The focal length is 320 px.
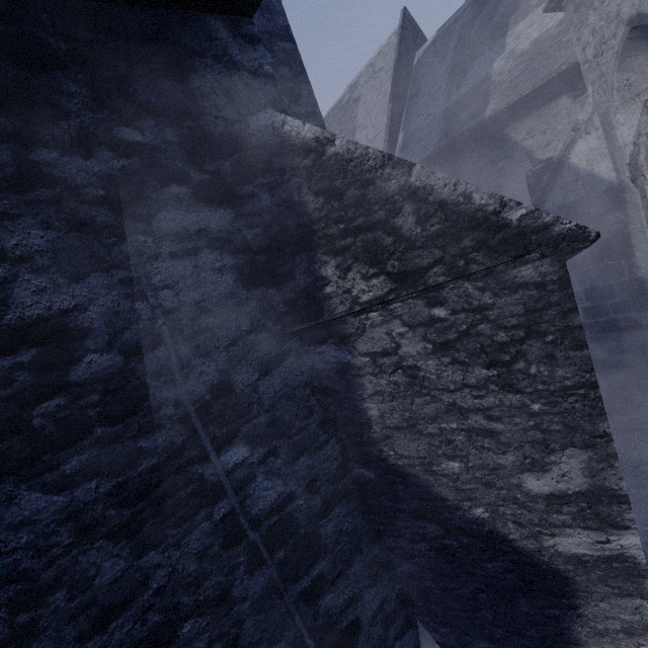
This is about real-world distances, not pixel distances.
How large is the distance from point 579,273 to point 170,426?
695 centimetres

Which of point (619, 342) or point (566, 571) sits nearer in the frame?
point (566, 571)

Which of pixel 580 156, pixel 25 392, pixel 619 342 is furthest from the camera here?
pixel 619 342

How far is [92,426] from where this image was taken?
162cm

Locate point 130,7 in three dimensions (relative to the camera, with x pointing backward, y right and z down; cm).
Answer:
(-185, -111, -181)

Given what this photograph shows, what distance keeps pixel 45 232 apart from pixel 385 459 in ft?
7.80

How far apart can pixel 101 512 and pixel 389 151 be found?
1303cm

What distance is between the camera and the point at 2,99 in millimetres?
1533

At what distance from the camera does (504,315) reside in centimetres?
171

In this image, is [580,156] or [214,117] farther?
[580,156]

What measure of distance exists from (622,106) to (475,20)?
891cm

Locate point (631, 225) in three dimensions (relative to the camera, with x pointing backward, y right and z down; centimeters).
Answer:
(-514, 487, -157)

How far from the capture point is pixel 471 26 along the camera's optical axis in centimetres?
1046

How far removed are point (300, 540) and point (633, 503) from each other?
19.5 ft

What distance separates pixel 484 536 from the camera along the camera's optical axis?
216cm

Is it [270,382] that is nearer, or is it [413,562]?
[270,382]

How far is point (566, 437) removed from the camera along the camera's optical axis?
179cm

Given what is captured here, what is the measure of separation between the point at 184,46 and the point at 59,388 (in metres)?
2.11

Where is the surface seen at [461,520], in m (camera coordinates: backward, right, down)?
(-2.19, 0.93, 1.33)

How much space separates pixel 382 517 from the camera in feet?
8.02

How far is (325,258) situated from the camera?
76.8 inches

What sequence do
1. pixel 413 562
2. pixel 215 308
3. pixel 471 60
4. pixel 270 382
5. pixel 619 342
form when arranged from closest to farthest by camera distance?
pixel 215 308, pixel 270 382, pixel 413 562, pixel 619 342, pixel 471 60

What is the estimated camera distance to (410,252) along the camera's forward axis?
5.82 ft
